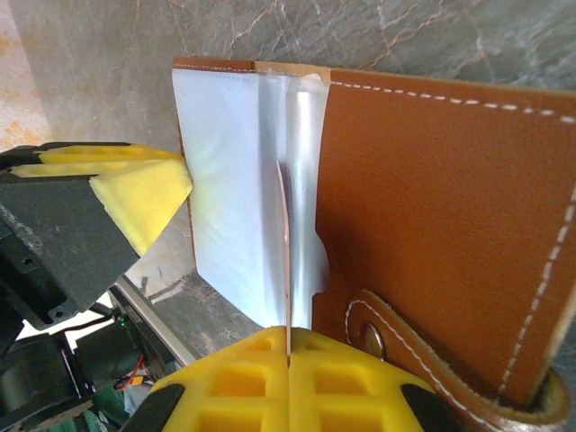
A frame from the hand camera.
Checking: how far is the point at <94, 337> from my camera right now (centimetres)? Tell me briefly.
Relative to the camera, the point at <94, 337> sits at a depth of 38.5 cm.
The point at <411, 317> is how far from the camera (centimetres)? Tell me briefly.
The point at <411, 317> is at a depth of 8.1 cm.
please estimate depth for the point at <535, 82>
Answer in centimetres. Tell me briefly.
The point at <535, 82> has a depth from the camera of 6.1 cm.
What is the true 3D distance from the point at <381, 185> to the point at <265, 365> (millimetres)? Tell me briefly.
The distance of the point at <381, 185> from the point at <265, 365> is about 47 mm.
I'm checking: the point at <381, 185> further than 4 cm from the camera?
yes
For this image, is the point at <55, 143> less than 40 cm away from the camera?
yes
